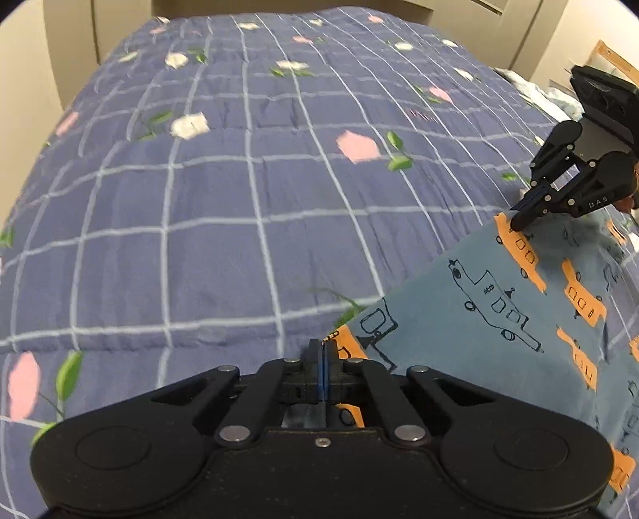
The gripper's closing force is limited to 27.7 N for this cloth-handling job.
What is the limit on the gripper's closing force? 27.7 N
How far apart, point to point, are the bed at pixel [224, 224] and the point at [229, 290], in mm? Leave out the unit. 51
How far off is the point at [337, 151] from whoever took this picture, in mm? Leave out the unit. 261
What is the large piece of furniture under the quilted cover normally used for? sleeping
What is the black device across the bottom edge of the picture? gripper
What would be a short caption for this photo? Two grippers handling patterned fabric on a bed
What depth would a depth sensor at the camera report for the point at pixel [491, 315], in mm? Leave out the unit. 198
How far is the bed at pixel [224, 224] from where the picture was taken, in mm? Leave out the unit. 196
